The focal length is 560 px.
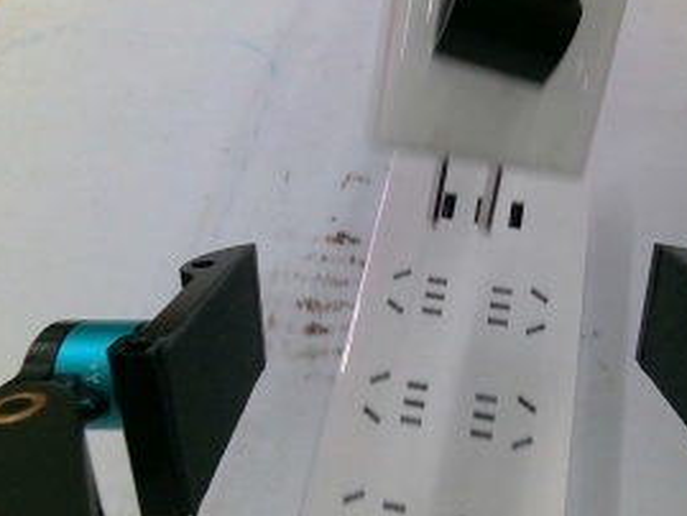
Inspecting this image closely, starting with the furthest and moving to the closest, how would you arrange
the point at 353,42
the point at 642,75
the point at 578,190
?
the point at 353,42 > the point at 642,75 > the point at 578,190

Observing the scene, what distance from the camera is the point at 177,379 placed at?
79mm

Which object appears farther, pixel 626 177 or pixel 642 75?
pixel 642 75

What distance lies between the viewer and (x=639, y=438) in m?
0.203

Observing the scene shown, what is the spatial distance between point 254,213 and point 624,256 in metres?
0.176

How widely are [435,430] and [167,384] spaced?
0.444 ft

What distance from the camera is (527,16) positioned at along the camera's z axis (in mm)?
140

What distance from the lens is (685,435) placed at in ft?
0.657

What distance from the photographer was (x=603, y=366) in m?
0.217

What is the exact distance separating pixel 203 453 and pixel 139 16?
339 millimetres

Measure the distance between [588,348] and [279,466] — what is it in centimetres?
13.6

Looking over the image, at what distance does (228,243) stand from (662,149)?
0.707ft

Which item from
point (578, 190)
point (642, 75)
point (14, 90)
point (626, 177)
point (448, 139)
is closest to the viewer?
point (448, 139)

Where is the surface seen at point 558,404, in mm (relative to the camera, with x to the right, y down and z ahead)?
(76, 52, 188)

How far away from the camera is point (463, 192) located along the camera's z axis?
231 mm

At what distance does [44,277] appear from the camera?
0.285 m

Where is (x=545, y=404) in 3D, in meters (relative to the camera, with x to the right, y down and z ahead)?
(0.072, 0.052, 0.189)

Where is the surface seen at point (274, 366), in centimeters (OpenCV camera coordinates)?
(-2.9, 4.7, 24.4)

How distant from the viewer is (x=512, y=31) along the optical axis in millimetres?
143

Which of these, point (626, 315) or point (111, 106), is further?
point (111, 106)

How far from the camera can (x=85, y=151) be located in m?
0.315

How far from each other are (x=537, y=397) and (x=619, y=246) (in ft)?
0.299

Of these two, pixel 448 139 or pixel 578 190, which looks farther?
pixel 578 190
